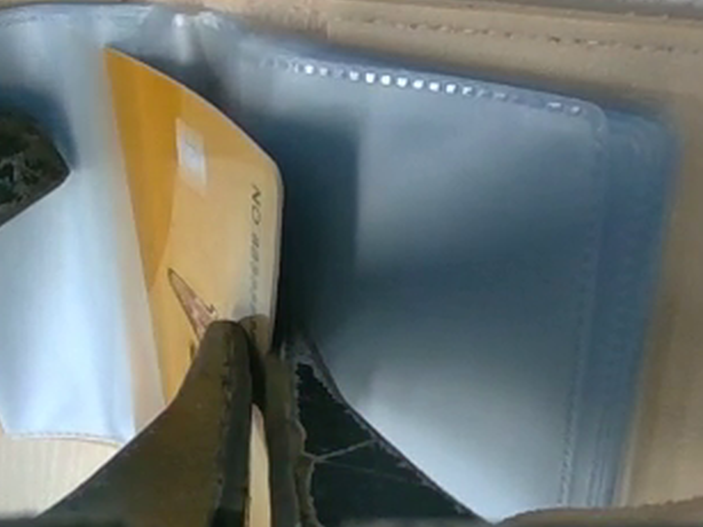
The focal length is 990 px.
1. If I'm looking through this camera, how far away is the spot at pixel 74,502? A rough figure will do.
Maybe 3 inches.
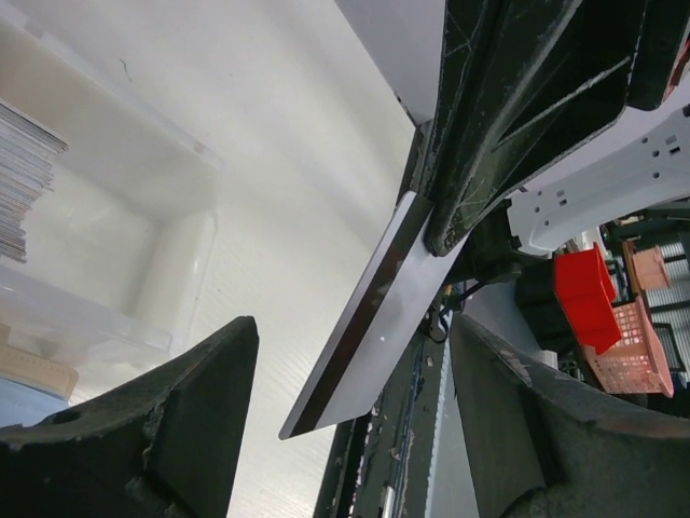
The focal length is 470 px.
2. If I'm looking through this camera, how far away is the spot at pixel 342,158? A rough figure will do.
Maybe 21 inches.
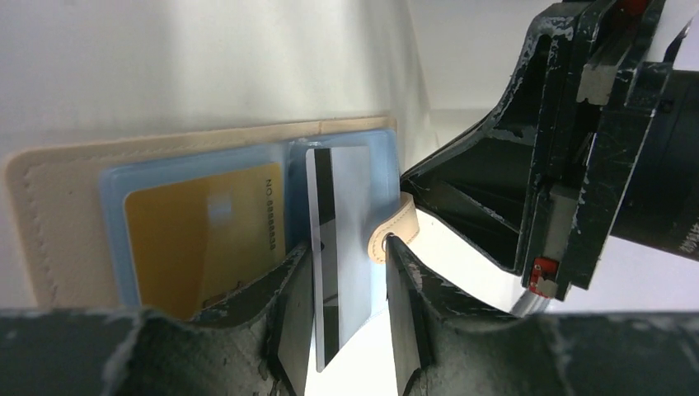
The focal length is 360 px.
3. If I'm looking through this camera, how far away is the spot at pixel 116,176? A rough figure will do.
Maybe 4 inches.
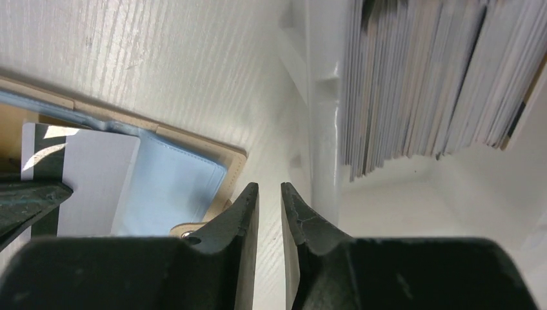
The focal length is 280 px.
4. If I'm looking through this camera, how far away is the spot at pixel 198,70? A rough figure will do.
Maybe 6 inches.
